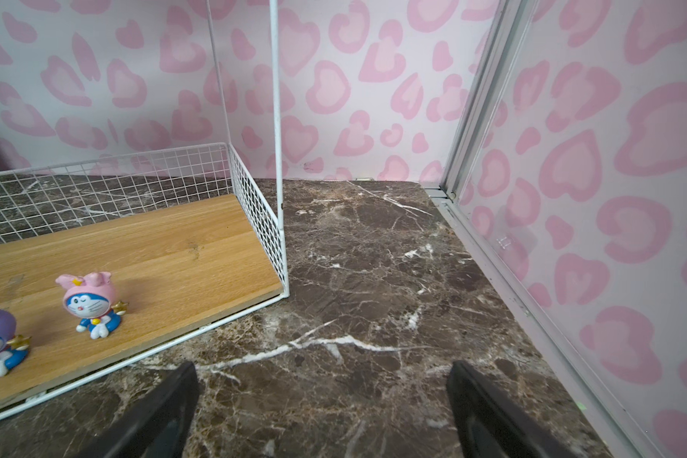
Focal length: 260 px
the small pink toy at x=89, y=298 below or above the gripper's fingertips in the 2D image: above
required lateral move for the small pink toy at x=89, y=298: left
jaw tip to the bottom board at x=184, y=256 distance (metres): 0.234
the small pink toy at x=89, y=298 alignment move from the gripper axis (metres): 0.168 left, 0.035 down
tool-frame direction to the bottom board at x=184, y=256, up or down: down
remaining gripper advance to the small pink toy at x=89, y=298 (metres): 0.080
